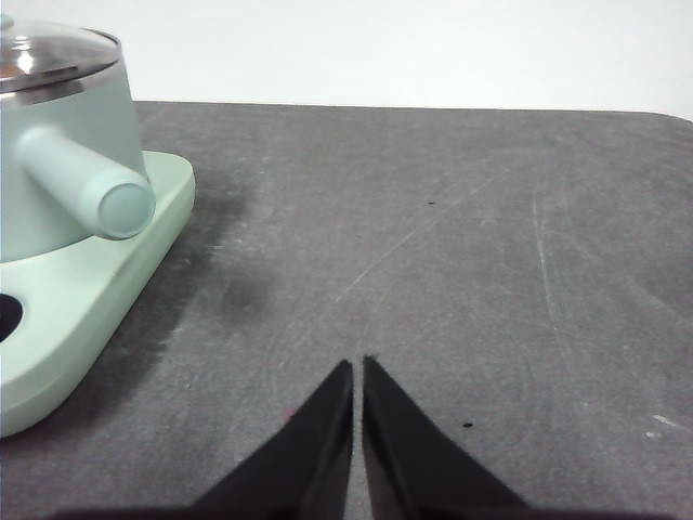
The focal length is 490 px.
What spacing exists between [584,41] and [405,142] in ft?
0.941

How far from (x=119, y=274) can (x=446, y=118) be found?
508 millimetres

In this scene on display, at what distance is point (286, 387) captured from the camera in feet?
0.881

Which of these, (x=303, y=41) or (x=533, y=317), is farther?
(x=303, y=41)

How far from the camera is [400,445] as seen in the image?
0.081 metres

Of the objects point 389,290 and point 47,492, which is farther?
point 389,290

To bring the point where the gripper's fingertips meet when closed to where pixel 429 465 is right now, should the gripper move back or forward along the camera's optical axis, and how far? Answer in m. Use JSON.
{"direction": "back", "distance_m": 0.048}

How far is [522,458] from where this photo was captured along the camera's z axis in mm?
236

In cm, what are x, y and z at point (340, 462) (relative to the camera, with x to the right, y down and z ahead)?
(-0.3, 4.1, 9.7)

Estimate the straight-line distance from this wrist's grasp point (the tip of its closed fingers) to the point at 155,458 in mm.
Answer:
158

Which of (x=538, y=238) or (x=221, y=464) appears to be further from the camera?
(x=538, y=238)

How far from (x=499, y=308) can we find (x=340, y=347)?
0.372ft

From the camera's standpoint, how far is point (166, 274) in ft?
1.157

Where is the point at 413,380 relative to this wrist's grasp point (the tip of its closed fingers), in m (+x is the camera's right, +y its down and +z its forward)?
(0.032, 0.039, 0.152)

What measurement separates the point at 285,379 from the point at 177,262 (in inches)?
5.76

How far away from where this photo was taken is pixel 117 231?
209 millimetres

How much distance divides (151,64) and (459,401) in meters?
0.631

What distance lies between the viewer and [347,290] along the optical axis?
0.342m

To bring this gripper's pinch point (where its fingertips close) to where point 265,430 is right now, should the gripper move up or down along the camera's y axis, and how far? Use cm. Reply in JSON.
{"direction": "down", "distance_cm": 5.7}

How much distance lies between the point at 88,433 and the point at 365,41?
0.572m

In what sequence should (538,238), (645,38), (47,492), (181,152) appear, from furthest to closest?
1. (645,38)
2. (181,152)
3. (538,238)
4. (47,492)

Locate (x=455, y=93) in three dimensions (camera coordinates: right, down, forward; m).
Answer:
(0.139, -0.230, 0.682)

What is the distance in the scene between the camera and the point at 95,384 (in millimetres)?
267

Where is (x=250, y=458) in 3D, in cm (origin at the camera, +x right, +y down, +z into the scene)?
(-1.7, 3.2, 7.8)

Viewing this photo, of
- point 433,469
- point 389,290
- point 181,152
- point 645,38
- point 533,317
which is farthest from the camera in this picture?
point 645,38

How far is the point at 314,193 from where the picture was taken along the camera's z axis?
0.466m

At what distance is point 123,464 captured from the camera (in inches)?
8.99
